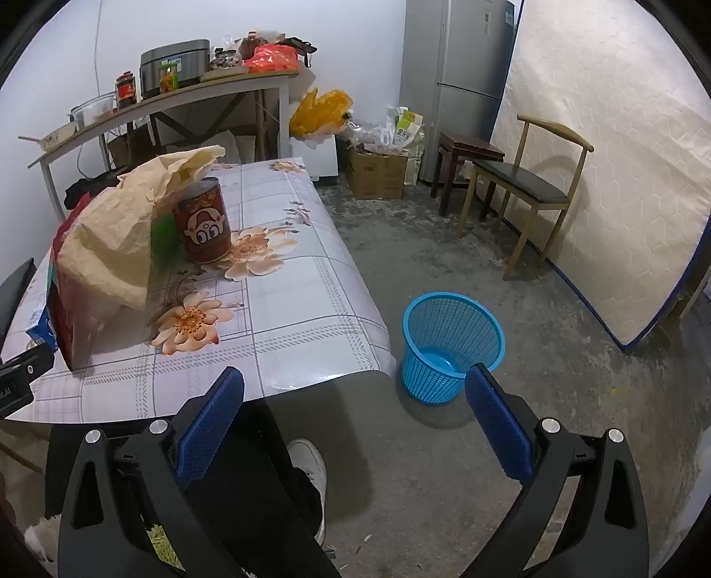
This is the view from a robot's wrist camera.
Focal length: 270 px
Distance of the point at [426, 104] from the lens? Give it in cm. Roughly is fine.
Answer: 148 cm
depth from camera for the point at [460, 74]
Give it in cm. Roughly is fine.
Answer: 122 cm
need distance the point at [417, 281] to the point at [490, 303]
Give it in cm. Roughly is fine.
Answer: 31 cm
Is the point at [205, 335] nearer the camera than the point at [508, 101], or is it the reverse?
Answer: The point at [205, 335]
dist the point at [460, 74] to the point at [205, 335]? Give it in cm. Roughly is fine.
Answer: 193 cm
